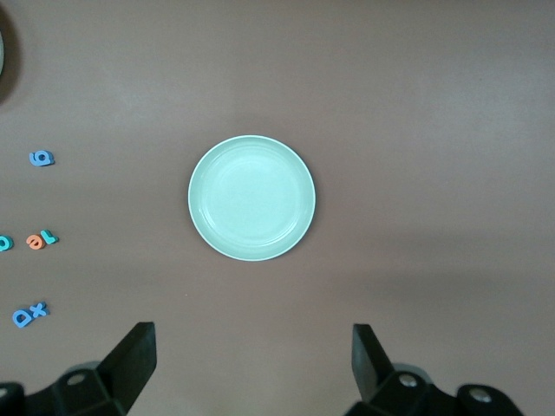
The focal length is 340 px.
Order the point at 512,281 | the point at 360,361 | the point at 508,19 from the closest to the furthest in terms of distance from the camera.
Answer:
1. the point at 360,361
2. the point at 508,19
3. the point at 512,281

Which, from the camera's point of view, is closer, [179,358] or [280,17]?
[280,17]

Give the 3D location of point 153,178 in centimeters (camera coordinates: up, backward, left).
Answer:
(5.0, -54.8, 20.7)

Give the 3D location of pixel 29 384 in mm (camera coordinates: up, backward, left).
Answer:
(-325, -617, 464)

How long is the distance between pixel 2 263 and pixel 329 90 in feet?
2.06

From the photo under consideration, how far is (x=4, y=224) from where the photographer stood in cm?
56.9

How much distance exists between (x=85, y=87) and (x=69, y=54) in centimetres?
5.5

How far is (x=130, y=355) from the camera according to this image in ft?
0.41

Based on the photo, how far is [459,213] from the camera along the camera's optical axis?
53.9 cm

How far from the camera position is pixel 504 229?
0.54 metres

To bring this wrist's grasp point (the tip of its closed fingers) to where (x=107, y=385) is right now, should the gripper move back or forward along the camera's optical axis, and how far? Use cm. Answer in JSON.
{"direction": "back", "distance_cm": 5.1}

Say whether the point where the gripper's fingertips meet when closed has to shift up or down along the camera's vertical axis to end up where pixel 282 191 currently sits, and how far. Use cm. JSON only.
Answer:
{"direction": "up", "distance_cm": 8.9}

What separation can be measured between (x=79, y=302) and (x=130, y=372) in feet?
1.84

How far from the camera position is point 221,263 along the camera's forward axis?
56.6cm

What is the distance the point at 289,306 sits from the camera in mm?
574

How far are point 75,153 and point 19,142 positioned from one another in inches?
3.67

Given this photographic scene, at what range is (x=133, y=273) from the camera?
1.888 feet

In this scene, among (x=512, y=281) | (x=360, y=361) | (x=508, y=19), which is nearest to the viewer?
(x=360, y=361)

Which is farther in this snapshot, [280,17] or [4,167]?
[4,167]

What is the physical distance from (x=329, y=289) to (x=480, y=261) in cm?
25.3

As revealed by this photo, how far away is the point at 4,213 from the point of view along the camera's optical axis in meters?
0.56

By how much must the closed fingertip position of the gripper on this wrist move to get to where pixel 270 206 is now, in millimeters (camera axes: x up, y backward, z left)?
(64, -378, 3)

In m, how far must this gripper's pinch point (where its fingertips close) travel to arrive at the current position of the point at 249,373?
0.49

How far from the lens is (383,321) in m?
0.57

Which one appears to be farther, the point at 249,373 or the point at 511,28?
the point at 249,373

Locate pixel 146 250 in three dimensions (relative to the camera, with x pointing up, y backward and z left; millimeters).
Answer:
(-71, -568, 227)

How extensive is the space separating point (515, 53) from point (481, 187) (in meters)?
0.20
